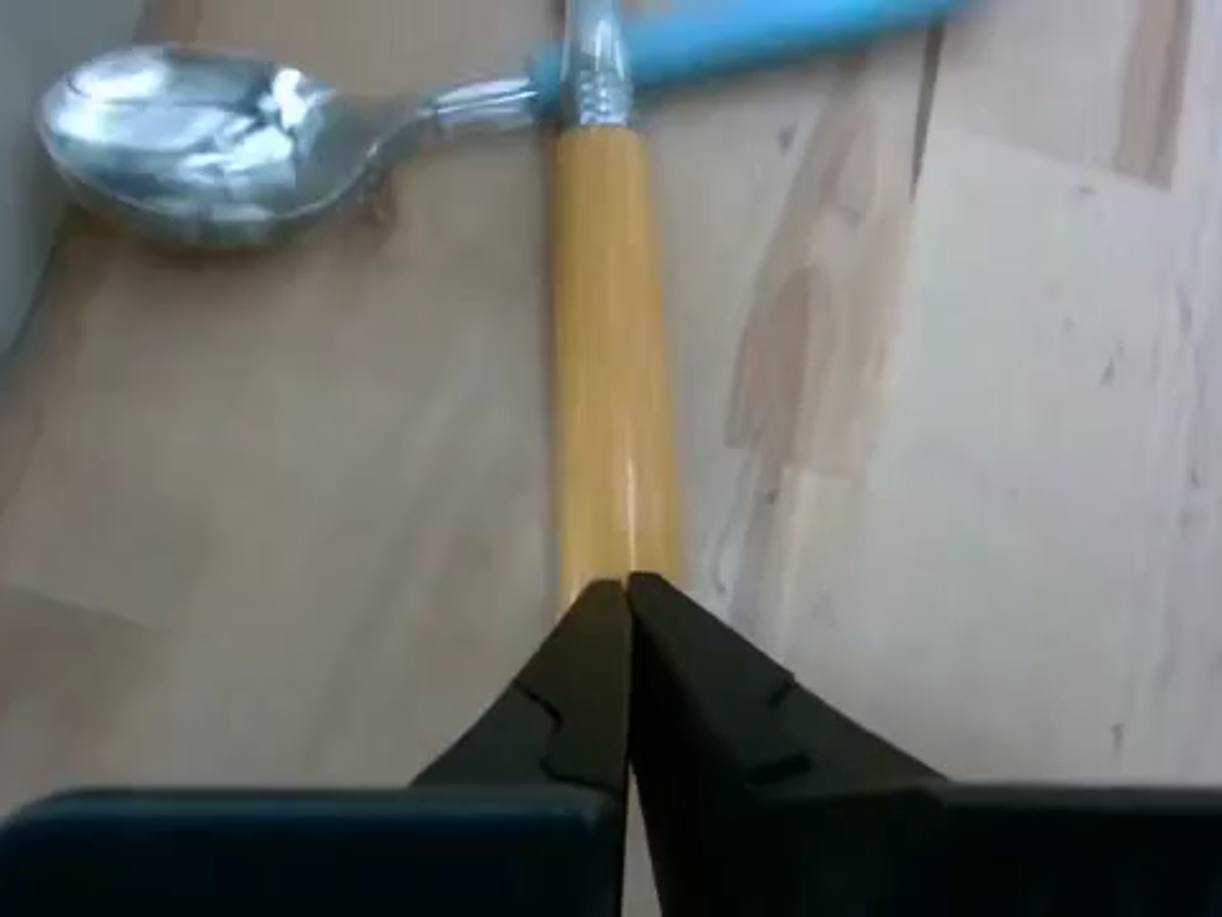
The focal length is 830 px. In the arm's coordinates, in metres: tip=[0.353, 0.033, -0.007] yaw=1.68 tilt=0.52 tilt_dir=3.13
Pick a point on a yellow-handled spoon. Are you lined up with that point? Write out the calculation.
Yellow-handled spoon: pixel (612, 383)
Going straight down, the gripper lands at: (613, 609)
Gap right in the picture ~ -0.002 m
Gap up in the picture ~ 0.030 m
Picture right, in the arm's axes = (cos(yaw), sin(yaw)) = (cos(1.68), sin(1.68)) = (-0.109, 0.994)
Picture up, in the arm's axes = (-sin(yaw), cos(yaw)) = (-0.994, -0.109)
Move = gap right * picture right + gap up * picture up = -0.002 * (-0.109, 0.994) + 0.030 * (-0.994, -0.109) = (-0.030, -0.005) m
Goal = tip + move = (0.353, 0.033) + (-0.030, -0.005) = (0.323, 0.028) m
Length of the move = sqrt((-0.030)**2 + (-0.005)**2) = 0.030 m
Lined up (within 0.02 m)? 0.030 >= 0.02, so no
